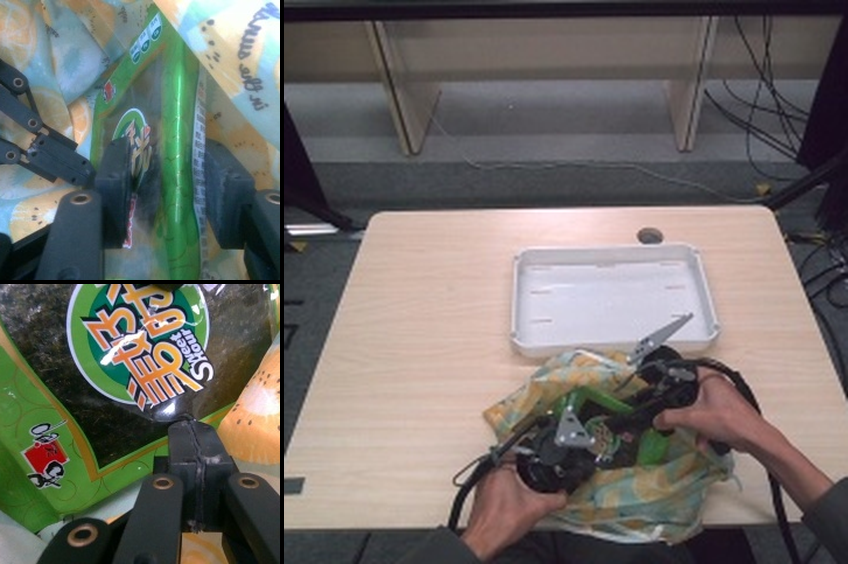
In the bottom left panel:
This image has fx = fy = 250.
> Tell me how far into the scene the spot at pixel (257,397) sits, measured from the camera.
Options: 0.09 meters | 0.06 meters
0.09 meters
> Tell me how far into the scene the spot at pixel (268,509) sits, measured from the camera.
Options: 0.03 meters | 0.05 meters
0.05 meters
> Tell me how far into the scene the spot at pixel (208,467) sits, measured from the camera.
Options: 0.01 meters | 0.07 meters | 0.03 meters | 0.02 meters
0.07 meters
> Tell me how far into the scene the spot at pixel (224,500) sits, measured from the camera.
Options: 0.07 meters | 0.04 meters
0.07 meters
